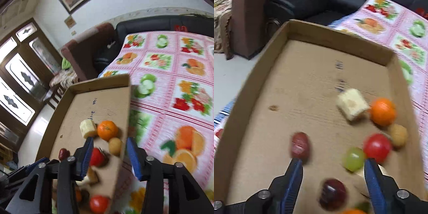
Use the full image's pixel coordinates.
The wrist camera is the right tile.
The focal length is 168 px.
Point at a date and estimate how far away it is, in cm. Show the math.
Pixel: (301, 146)
Endpoints: (289, 148), (311, 148)
Span in the image = 311 - 289 = 22 px
True span ~ 2.2 cm
Depth = focal length * true span / span in the image = 168 * 2.2 / 22 = 16.8 cm
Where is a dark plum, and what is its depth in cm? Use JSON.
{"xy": [332, 194], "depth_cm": 13.9}
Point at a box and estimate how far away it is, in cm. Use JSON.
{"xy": [238, 114], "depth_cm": 15.4}
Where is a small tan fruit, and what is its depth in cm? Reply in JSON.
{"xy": [399, 135], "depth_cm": 19.7}
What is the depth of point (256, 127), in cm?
17.7
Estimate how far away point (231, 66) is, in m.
1.214
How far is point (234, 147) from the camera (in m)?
0.149
